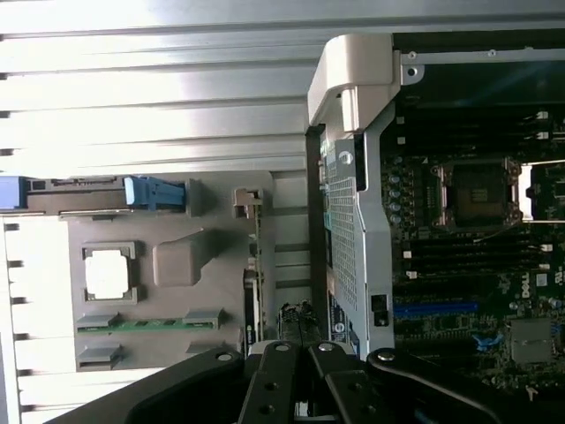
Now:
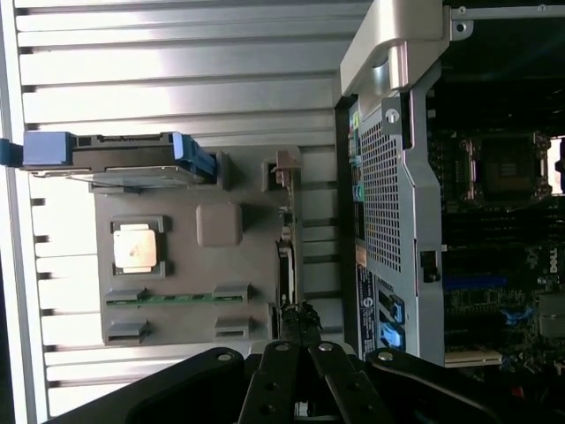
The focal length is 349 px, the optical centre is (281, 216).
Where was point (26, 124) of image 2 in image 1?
[0, 151]
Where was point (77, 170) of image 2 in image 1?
[31, 213]
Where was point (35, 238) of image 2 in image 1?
[9, 263]
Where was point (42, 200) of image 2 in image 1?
[16, 226]
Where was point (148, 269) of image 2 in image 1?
[120, 295]
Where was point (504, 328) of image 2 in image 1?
[476, 353]
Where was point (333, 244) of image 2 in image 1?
[306, 268]
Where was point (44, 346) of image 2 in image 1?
[18, 371]
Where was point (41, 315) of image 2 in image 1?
[15, 340]
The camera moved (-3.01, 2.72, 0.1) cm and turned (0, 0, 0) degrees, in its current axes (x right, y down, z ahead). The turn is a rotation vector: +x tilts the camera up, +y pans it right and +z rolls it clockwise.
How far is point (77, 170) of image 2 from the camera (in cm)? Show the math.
Same point in image 1: (31, 213)
Lens distortion: small
With the camera's turn undone = (31, 213) rotated by (0, 0, 0) degrees = (31, 213)
Parallax in x = 31 - 77 = -46 px
Pixels from centre = 31 - 281 = -250 px
Depth = (focal length * move right - pixels from centre * move ahead) / parallax = (349 * (-3.01) - (-250) * 0.1) / (-46) = (-1050.49 - (-25)) / (-46) = -1025.49 / (-46) = 22.3 cm
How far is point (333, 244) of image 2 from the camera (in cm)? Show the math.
Same point in image 1: (306, 268)
Lens distortion: small
With the camera's turn undone = (306, 268) rotated by (0, 0, 0) degrees = (306, 268)
Parallax in x = 306 - 333 = -27 px
Pixels from centre = 306 - 281 = 25 px
Depth = (focal length * move right - pixels from centre * move ahead) / parallax = (349 * (-3.01) - 25 * 0.1) / (-27) = (-1050.49 - 2.5) / (-27) = -1052.99 / (-27) = 39.0 cm
